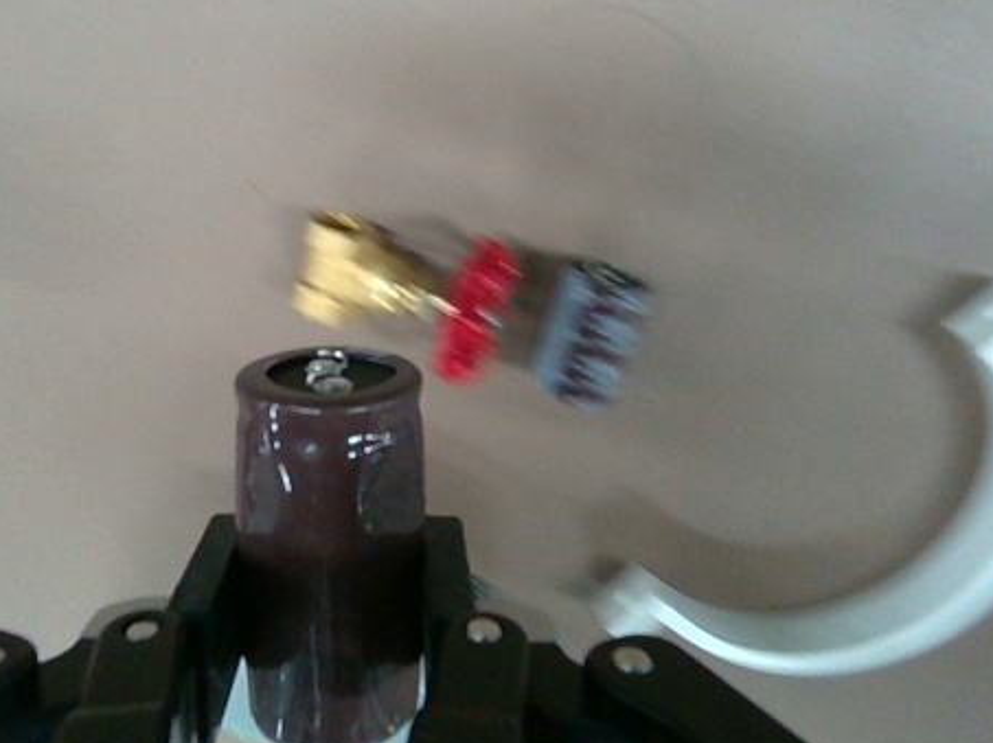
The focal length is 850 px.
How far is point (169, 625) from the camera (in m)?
0.118
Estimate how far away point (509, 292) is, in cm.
32.2
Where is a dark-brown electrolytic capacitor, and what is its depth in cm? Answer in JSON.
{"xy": [327, 544], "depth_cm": 12.6}
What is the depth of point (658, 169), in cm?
30.3
